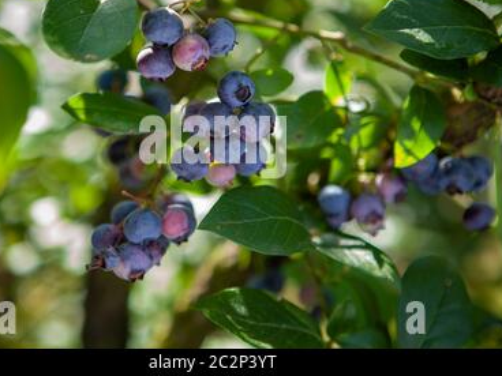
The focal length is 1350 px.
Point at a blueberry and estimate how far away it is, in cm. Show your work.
Pixel: (163, 26)
Opposite edges: (141, 23), (182, 30)
Apparent span = √((182 − 141)² + (30 − 23)²) = 42 px
Physical span ≈ 1.3 cm
Distance = focal length × physical span ÷ apparent span = 1350 × 1.3 ÷ 42 = 41.8 cm
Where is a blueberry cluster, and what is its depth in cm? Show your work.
Pixel: (399, 188)
Opposite edges: (319, 206), (490, 177)
Apparent span = √((490 − 319)² + (206 − 177)²) = 173 px
Physical span ≈ 6.5 cm
Distance = focal length × physical span ÷ apparent span = 1350 × 6.5 ÷ 173 = 50.7 cm
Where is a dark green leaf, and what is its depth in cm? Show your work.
Pixel: (435, 26)
Opposite edges: (377, 17), (498, 37)
Apparent span = √((498 − 377)² + (37 − 17)²) = 123 px
Physical span ≈ 4.1 cm
Distance = focal length × physical span ÷ apparent span = 1350 × 4.1 ÷ 123 = 45.0 cm
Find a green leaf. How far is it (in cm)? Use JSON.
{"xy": [4, 102], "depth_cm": 48.0}
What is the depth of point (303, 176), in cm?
53.0
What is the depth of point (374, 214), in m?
0.502
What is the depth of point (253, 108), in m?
0.436
